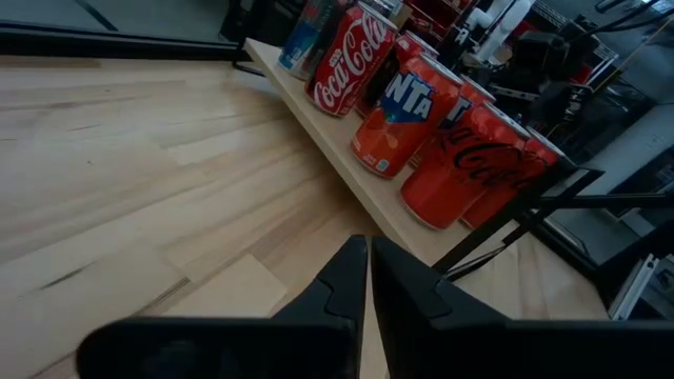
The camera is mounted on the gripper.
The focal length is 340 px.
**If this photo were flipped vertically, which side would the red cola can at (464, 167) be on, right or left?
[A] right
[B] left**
A

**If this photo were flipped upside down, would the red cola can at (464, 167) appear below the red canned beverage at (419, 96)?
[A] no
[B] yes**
A

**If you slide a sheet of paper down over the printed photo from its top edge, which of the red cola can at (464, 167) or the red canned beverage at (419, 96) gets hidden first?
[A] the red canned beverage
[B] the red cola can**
A

